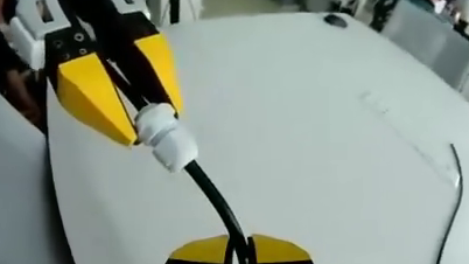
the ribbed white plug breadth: 1.7 cm
